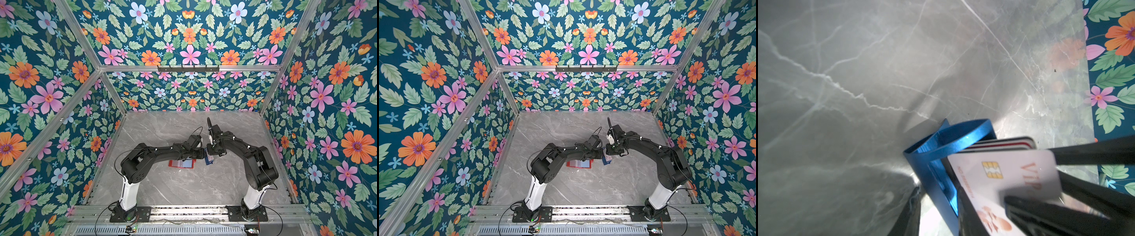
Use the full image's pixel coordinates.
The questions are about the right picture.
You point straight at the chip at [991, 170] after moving 3 centimetres right and 3 centimetres up.
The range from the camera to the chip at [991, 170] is 8 centimetres.
